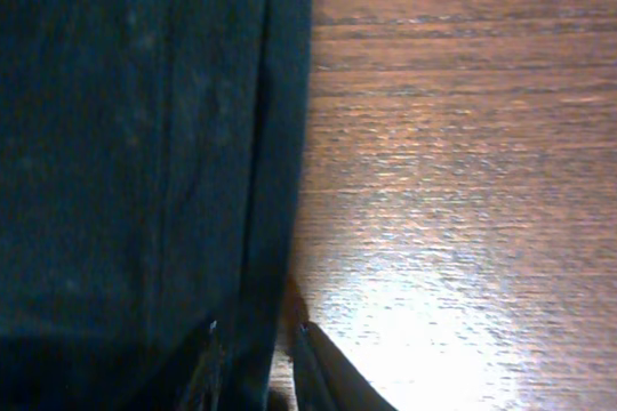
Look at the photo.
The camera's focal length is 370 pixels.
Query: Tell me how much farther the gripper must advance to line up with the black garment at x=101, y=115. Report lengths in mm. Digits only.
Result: 18
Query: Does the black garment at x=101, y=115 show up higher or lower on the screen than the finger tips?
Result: higher
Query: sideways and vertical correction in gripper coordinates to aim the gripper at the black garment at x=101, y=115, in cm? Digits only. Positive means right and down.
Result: [-3.7, -5.4]
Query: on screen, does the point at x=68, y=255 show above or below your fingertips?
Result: above
